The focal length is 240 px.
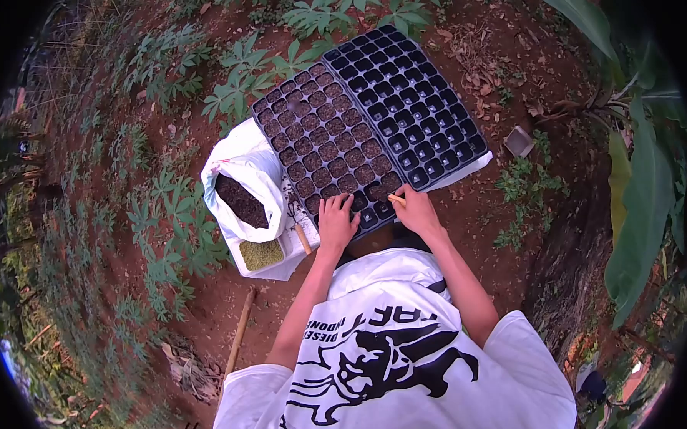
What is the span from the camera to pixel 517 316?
252mm

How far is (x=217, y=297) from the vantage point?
5.150 feet

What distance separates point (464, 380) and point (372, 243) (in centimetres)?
120.1

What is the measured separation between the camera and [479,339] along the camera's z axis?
34.4 cm

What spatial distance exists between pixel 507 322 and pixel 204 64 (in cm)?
223.3

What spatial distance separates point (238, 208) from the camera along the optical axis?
24.53 inches

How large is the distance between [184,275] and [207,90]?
1409 millimetres

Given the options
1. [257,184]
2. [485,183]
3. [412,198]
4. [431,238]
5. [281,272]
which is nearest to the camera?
[431,238]

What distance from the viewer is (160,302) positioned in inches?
45.47

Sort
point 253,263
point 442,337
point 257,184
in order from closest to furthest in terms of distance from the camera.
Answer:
point 442,337 < point 257,184 < point 253,263

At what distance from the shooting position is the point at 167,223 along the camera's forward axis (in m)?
1.549

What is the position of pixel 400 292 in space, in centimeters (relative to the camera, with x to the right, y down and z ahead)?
(9.4, 12.7, 36.2)

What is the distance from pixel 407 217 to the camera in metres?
0.468

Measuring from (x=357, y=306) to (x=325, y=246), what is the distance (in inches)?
7.24

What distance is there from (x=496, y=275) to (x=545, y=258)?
1.400ft

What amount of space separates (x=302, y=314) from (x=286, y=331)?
46mm

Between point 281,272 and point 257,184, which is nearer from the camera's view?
point 257,184

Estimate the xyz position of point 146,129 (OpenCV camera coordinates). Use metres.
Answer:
(-1.775, -0.794, 1.480)

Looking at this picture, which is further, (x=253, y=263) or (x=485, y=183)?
(x=485, y=183)

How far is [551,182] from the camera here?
684mm

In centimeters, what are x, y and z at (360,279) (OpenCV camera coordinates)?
(3.4, 12.6, 45.0)

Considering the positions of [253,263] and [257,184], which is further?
[253,263]

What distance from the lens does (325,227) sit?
1.731ft
